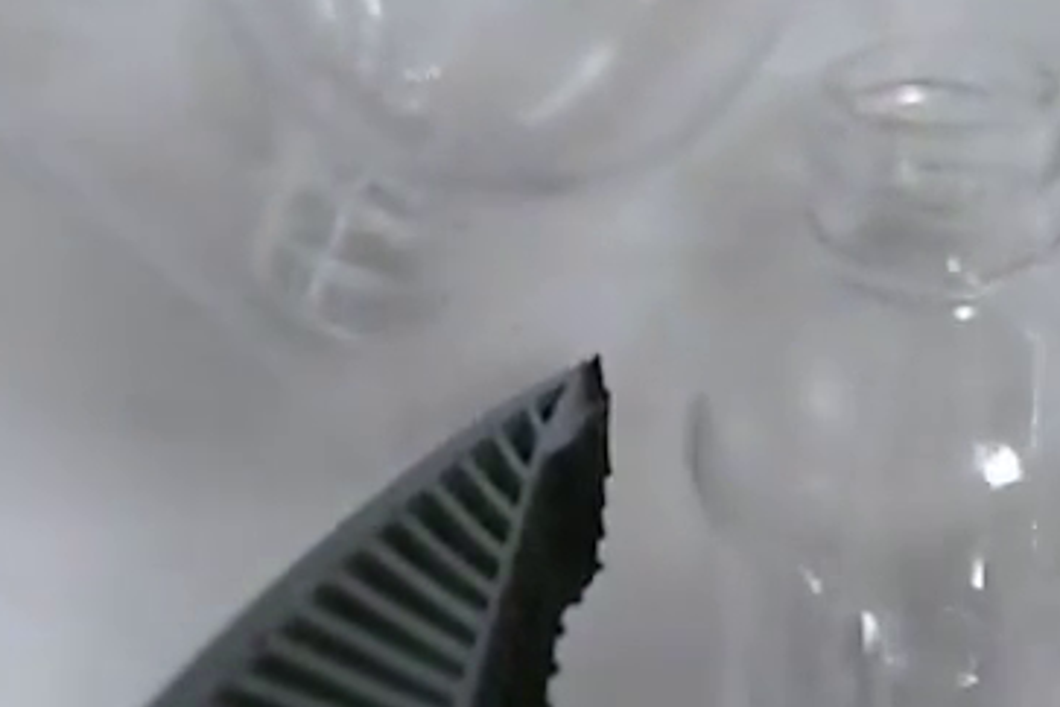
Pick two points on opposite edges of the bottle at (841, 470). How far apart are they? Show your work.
Real size ≈ 3.4 cm
Endpoints: (691, 460), (1032, 483)
Apparent size = √((1032 - 691)² + (483 - 460)²) = 342 px
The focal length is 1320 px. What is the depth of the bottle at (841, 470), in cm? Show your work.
Distance from the camera = focal length × real size / apparent size = 1320 × 3.4 / 342 = 13.1 cm
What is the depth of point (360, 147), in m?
0.12
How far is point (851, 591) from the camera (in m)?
0.14
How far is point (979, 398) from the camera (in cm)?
12.6
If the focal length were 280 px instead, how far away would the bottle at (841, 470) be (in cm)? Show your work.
Distance from the camera = focal length × real size / apparent size = 280 × 3.4 / 342 = 2.8 cm
